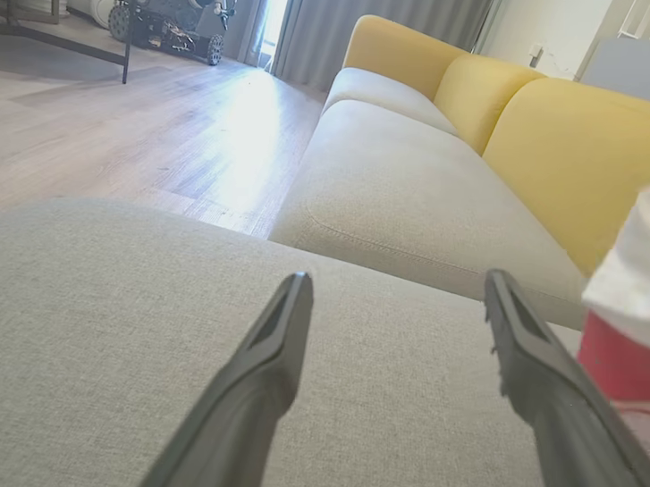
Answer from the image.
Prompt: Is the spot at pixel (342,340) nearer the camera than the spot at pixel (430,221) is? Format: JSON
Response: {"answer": true}

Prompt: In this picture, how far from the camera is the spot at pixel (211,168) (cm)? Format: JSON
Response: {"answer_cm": 155.5}

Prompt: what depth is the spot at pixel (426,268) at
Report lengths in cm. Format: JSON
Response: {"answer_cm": 63.1}

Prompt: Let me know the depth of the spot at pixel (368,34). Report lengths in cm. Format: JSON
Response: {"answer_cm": 274.5}

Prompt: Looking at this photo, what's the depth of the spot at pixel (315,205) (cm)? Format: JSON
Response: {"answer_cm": 67.5}

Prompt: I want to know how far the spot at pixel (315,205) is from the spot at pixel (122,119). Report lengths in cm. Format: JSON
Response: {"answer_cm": 132.3}

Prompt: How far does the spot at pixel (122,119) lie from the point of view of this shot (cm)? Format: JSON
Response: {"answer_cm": 171.5}

